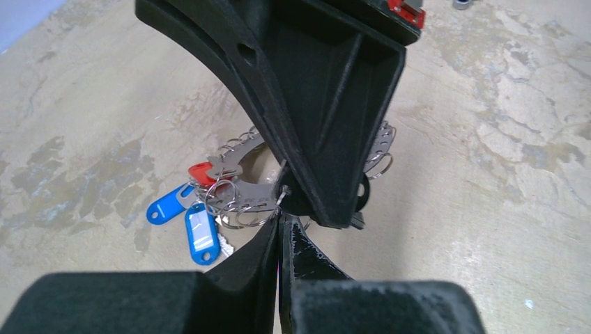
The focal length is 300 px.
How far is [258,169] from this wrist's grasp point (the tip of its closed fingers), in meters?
0.118

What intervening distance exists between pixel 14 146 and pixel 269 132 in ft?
1.061

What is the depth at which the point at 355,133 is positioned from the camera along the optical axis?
12.9 cm

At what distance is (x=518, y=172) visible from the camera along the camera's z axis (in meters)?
0.240

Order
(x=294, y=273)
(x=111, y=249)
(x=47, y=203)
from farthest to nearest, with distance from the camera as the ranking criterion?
(x=47, y=203) > (x=111, y=249) > (x=294, y=273)

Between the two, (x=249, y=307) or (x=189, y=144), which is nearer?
(x=249, y=307)

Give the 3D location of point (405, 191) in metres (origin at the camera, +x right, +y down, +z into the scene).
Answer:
(0.084, 0.018, 0.239)

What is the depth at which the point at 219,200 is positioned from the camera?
18.9cm

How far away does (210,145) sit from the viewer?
27.8 centimetres

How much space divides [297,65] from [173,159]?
198mm

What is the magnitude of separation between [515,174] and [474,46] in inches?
6.38

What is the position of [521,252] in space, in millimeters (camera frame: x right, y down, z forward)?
(156, 59, 208)

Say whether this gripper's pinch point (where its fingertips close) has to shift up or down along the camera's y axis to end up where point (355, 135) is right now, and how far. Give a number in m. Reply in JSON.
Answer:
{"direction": "up", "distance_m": 0.039}

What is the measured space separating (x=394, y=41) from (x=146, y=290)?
12.1 cm

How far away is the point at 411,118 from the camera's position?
27.7 centimetres

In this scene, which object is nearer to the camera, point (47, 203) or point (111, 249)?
point (111, 249)

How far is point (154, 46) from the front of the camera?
0.366 m

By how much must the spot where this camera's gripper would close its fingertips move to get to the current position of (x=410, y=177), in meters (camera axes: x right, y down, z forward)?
(0.099, -0.018, 0.097)

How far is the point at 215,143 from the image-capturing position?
0.913 feet

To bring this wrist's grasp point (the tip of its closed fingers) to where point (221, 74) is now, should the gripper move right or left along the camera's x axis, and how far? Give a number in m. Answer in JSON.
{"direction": "left", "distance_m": 0.025}

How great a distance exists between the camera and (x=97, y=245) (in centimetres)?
23.4

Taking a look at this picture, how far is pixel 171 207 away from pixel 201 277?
22.3 centimetres

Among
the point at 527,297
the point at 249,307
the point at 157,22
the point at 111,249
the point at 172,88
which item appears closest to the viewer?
the point at 249,307

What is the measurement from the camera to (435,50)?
32.4 cm

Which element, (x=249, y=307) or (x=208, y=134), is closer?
(x=249, y=307)

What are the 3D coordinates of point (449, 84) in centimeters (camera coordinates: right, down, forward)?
(14.8, -8.5, 29.6)

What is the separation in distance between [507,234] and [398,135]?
113 mm
